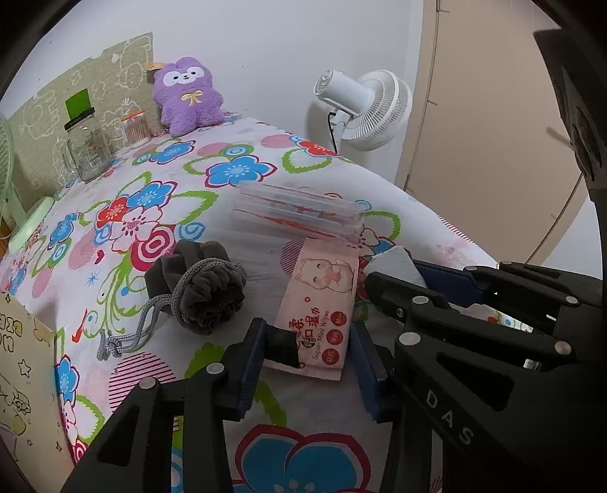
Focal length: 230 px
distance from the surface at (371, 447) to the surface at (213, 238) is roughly 6.9 inches
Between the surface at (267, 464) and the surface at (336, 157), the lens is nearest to the surface at (267, 464).
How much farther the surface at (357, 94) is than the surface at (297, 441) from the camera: 16.3 inches.
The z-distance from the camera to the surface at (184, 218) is 7.5 inches.
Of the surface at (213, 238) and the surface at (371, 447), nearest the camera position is the surface at (371, 447).
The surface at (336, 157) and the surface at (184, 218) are 7.5 inches apart.
